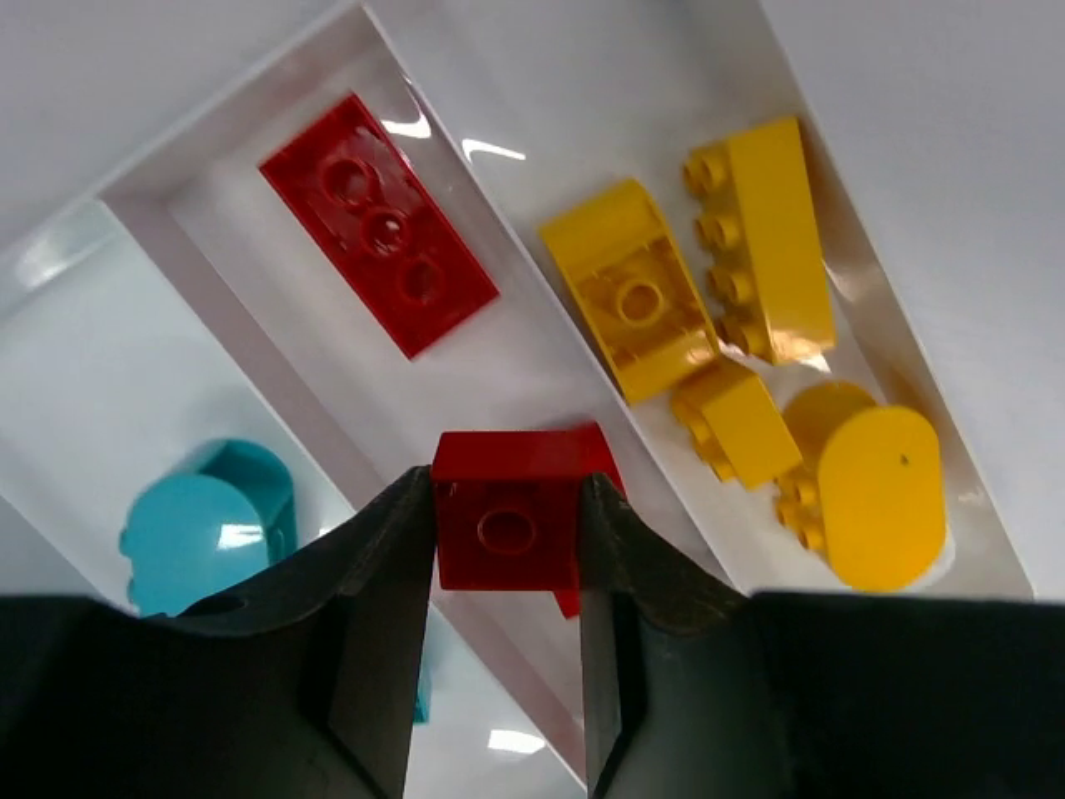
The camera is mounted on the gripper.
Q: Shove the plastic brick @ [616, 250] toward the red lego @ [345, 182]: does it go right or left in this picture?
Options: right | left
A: left
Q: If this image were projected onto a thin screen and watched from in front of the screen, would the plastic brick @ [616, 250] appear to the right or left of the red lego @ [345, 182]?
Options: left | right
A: right
